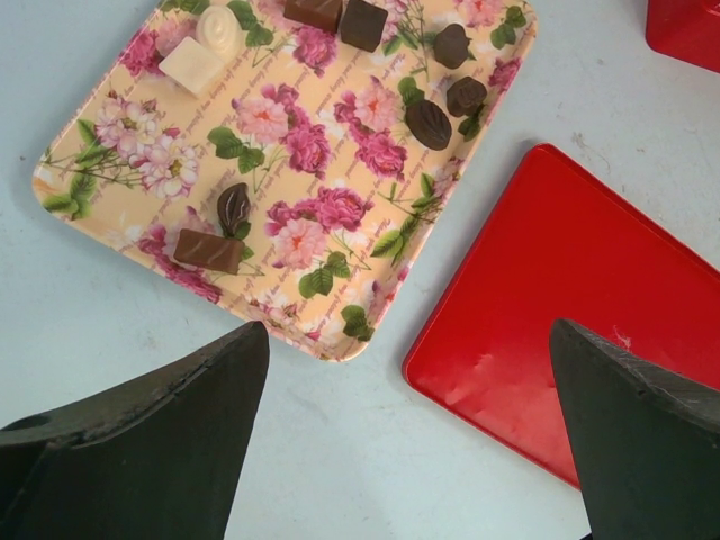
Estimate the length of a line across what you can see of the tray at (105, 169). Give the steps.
True span ~ 21.6 cm
Edges: (141, 28), (451, 197)
Span in pixels = sqrt((451 - 141)**2 + (197 - 28)**2) = 353 px
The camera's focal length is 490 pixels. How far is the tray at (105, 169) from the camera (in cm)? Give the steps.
Depth = focal length * true span / span in pixels = 490 * 21.6 / 353 = 30.0 cm
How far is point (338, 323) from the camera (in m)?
0.311
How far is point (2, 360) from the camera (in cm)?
26.7
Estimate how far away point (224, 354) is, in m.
0.114
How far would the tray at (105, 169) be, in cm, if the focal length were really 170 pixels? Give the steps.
Depth = focal length * true span / span in pixels = 170 * 21.6 / 353 = 10.4 cm
